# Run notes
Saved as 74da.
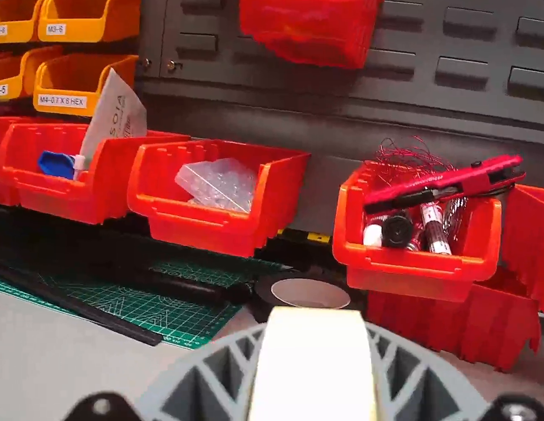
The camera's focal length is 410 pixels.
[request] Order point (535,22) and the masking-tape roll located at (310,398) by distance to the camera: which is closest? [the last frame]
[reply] The masking-tape roll located at (310,398) is closer.
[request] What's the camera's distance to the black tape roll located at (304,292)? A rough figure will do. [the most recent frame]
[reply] Close to 405 mm.
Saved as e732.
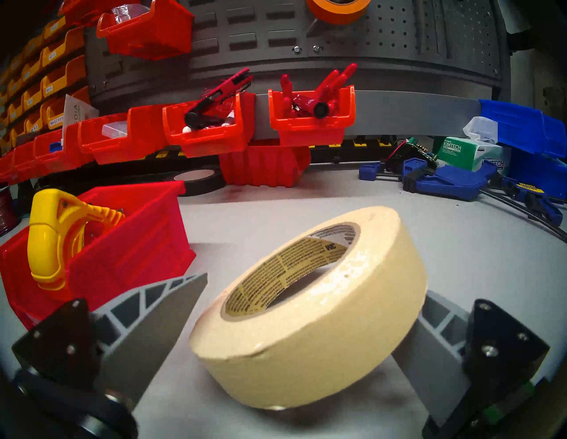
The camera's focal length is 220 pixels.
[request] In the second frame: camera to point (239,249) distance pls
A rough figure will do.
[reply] Looks like 220 mm.
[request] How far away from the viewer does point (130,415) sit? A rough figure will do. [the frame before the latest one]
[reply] 77 mm, roughly.
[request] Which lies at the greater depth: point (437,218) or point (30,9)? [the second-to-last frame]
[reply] Probably point (30,9).
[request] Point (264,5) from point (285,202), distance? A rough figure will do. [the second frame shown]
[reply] ~367 mm
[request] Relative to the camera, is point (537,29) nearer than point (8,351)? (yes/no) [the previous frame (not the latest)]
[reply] No
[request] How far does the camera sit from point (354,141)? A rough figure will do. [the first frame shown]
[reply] I'd estimate 440 mm.
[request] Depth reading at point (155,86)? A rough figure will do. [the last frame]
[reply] It's 399 mm away.
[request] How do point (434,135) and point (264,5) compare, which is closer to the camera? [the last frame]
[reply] Point (264,5).
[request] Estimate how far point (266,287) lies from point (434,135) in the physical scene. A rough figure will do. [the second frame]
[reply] Approximately 459 mm.
